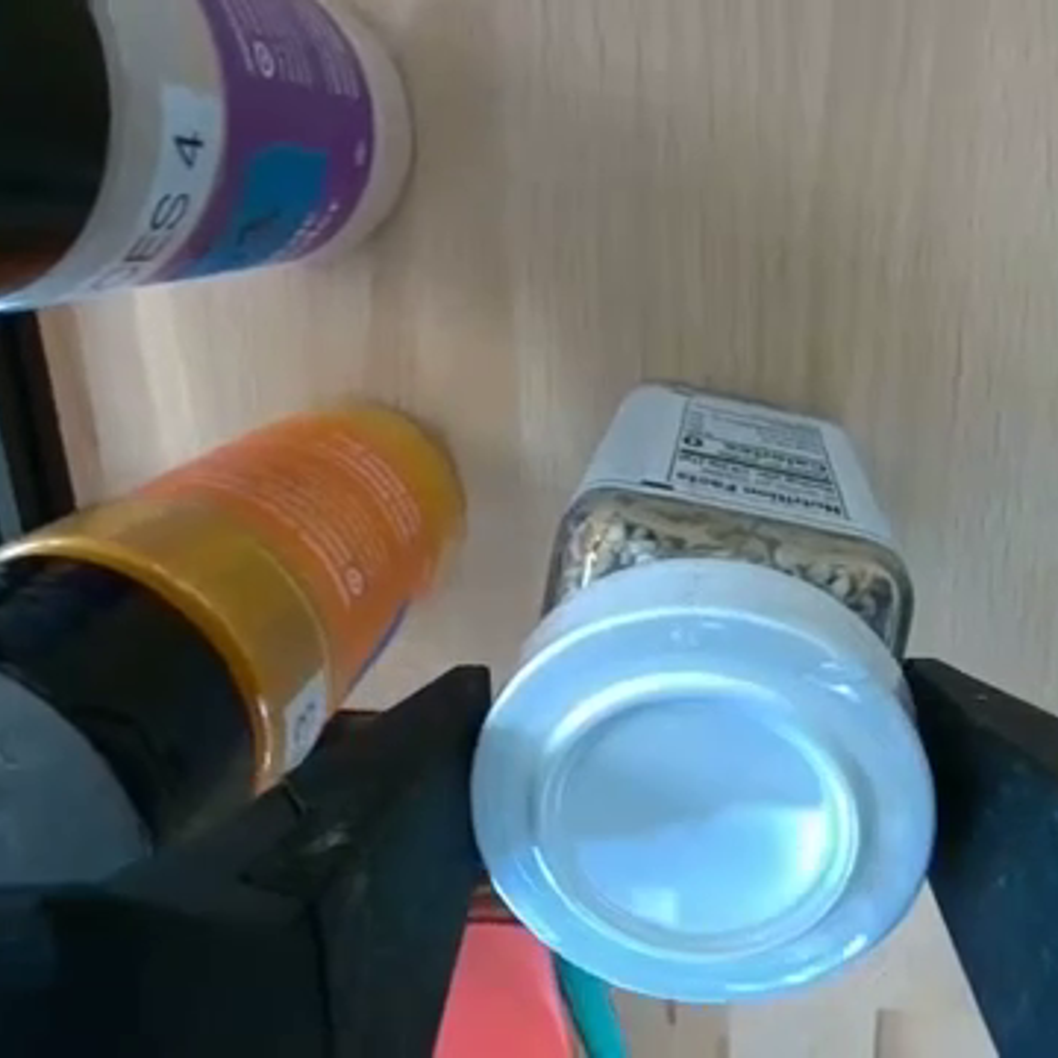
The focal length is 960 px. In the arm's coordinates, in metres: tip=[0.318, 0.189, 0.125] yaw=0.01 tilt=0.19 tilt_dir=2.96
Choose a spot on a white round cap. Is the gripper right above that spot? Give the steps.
White round cap: pixel (703, 792)
Spot straight below the gripper: (702, 702)
Offset right in the picture ≈ 0.002 m
Offset up in the picture ≈ 0.005 m, ignoring height (the point only appears below the landing spot because of the viewpoint)
Picture right, in the arm's axes = (cos(yaw), sin(yaw)) = (cos(0.01), sin(0.01)) = (1.000, 0.010)
Picture up, in the arm's axes = (-sin(yaw), cos(yaw)) = (-0.010, 1.000)
Move = offset right × picture right + offset up × picture up = 0.002 × (1.000, 0.010) + 0.005 × (-0.010, 1.000) = (0.002, 0.005) m
Goal = tip + move = (0.318, 0.189) + (0.002, 0.005) = (0.320, 0.194) m
Distance to move = √(0.002² + 0.005²) = 0.005 m
Lined up (within 0.02 m)? 0.005 < 0.02, so yes
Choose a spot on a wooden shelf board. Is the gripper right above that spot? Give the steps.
Wooden shelf board: pixel (1050, 295)
Spot straight below the gripper: (702, 702)
Offset right in the picture ≈ 0.052 m
Offset up in the picture ≈ 0.041 m
Picture right, in the arm's axes = (cos(yaw), sin(yaw)) = (cos(0.01), sin(0.01)) = (1.000, 0.010)
Picture up, in the arm's axes = (-sin(yaw), cos(yaw)) = (-0.010, 1.000)
Move = offset right × picture right + offset up × picture up = 0.052 × (1.000, 0.010) + 0.041 × (-0.010, 1.000) = (0.052, 0.042) m
Goal = tip + move = (0.318, 0.189) + (0.052, 0.042) = (0.370, 0.231) m
Distance to move = √(0.052² + 0.042²) = 0.067 m
Lined up (within 0.02 m)? 0.067 ≥ 0.02, so no
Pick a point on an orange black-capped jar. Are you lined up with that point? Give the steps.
Orange black-capped jar: pixel (110, 662)
Spot straight below the gripper: (702, 702)
Offset right in the picture ≈ -0.061 m
Offset up in the picture ≈ 0.009 m
Picture right, in the arm's axes = (cos(yaw), sin(yaw)) = (cos(0.01), sin(0.01)) = (1.000, 0.010)
Picture up, in the arm's axes = (-sin(yaw), cos(yaw)) = (-0.010, 1.000)
Move = offset right × picture right + offset up × picture up = -0.061 × (1.000, 0.010) + 0.009 × (-0.010, 1.000) = (-0.061, 0.008) m
Goal = tip + move = (0.318, 0.189) + (-0.061, 0.008) = (0.257, 0.197) m
Distance to move = √((-0.061)² + 0.008²) = 0.062 m
Lined up (within 0.02 m)? 0.062 ≥ 0.02, so no
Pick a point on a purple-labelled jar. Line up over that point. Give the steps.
Purple-labelled jar: pixel (51, 133)
Spot straight below the gripper: (702, 702)
Offset right in the picture ≈ -0.060 m
Offset up in the picture ≈ 0.062 m
Picture right, in the arm's axes = (cos(yaw), sin(yaw)) = (cos(0.01), sin(0.01)) = (1.000, 0.010)
Picture up, in the arm's axes = (-sin(yaw), cos(yaw)) = (-0.010, 1.000)
Move = offset right × picture right + offset up × picture up = -0.060 × (1.000, 0.010) + 0.062 × (-0.010, 1.000) = (-0.061, 0.061) m
Goal = tip + move = (0.318, 0.189) + (-0.061, 0.061) = (0.257, 0.250) m
Distance to move = √((-0.061)² + 0.061²) = 0.086 m
Lined up before the move (within 0.02 m)? 0.086 ≥ 0.02, so no
